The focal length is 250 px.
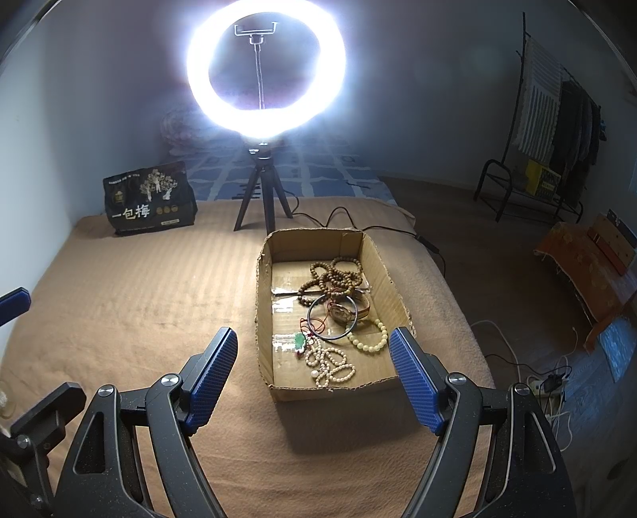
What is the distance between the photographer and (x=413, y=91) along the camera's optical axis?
4.230ft

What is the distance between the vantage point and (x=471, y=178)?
167.9cm

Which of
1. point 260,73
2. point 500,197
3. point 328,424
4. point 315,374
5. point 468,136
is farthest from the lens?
point 500,197

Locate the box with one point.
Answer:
[266,275]

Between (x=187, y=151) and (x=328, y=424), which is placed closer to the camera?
(x=328, y=424)

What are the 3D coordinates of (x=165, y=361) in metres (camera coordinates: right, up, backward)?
(-0.202, -0.131, -0.269)

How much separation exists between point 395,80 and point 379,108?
254mm

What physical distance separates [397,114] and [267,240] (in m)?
1.593

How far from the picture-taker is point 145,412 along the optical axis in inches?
2.16

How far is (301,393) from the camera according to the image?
0.214 m

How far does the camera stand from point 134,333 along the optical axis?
293 millimetres

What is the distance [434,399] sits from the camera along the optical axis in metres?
0.066

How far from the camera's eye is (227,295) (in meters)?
0.369

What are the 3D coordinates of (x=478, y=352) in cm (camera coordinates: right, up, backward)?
(26.0, -13.9, -30.5)

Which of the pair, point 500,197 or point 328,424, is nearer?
point 328,424

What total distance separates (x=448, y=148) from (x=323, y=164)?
129.6 cm

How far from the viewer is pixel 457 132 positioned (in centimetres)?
144.4

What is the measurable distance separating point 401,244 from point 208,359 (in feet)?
1.561
